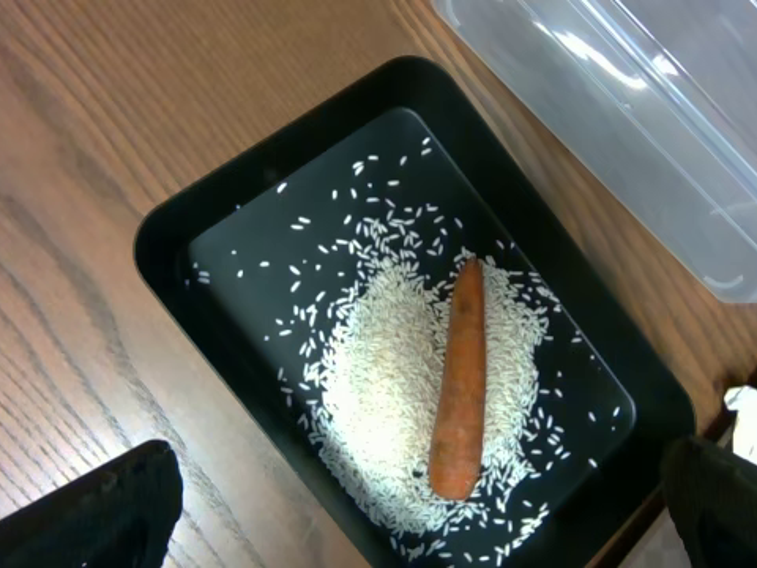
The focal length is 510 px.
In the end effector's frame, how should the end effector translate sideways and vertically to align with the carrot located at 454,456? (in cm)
1.9 cm to the right; 12.2 cm down
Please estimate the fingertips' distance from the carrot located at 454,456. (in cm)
17.6 cm
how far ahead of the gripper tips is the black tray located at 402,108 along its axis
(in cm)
25.0 cm
